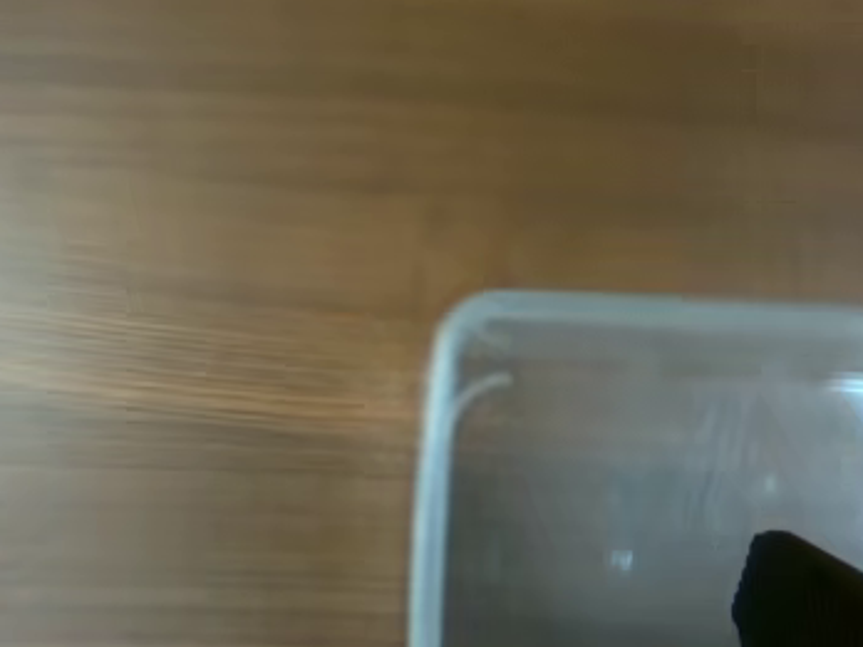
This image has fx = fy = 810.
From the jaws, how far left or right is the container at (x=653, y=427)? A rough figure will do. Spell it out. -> Right by one hundred twenty-two millimetres.
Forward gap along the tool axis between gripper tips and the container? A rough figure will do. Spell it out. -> Two hundred nine millimetres.
